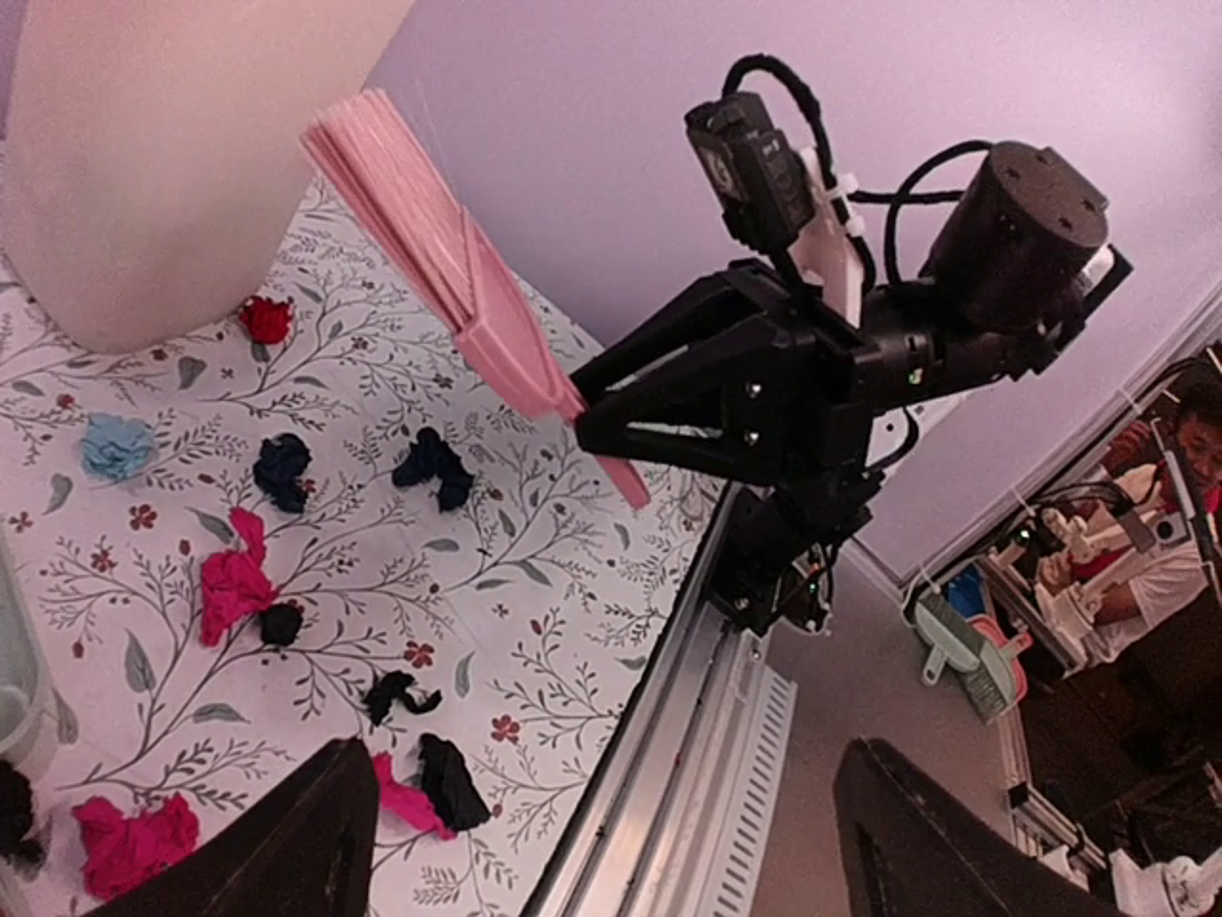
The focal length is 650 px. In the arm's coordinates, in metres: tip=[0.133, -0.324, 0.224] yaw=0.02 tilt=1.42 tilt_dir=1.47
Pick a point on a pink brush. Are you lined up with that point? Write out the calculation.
Pink brush: at (363, 144)
Spot straight below the gripper: below the image
Gap right in the image ≈ -0.089 m
Gap up in the image ≈ 0.105 m
Image right, in the arm's axes = (cos(yaw), sin(yaw)) = (cos(0.02), sin(0.02)) = (1.000, 0.020)
Image up, in the arm's axes = (-sin(yaw), cos(yaw)) = (-0.020, 1.000)
Move = gap right * image right + gap up * image up = -0.089 * (1.000, 0.020) + 0.105 * (-0.020, 1.000) = (-0.091, 0.103) m
Target = tip + move = (0.133, -0.324) + (-0.091, 0.103) = (0.042, -0.221) m
Distance to move = sqrt((-0.091)^2 + 0.103^2) = 0.137 m
Lined up (within 0.02 m)? 0.137 >= 0.02, so no
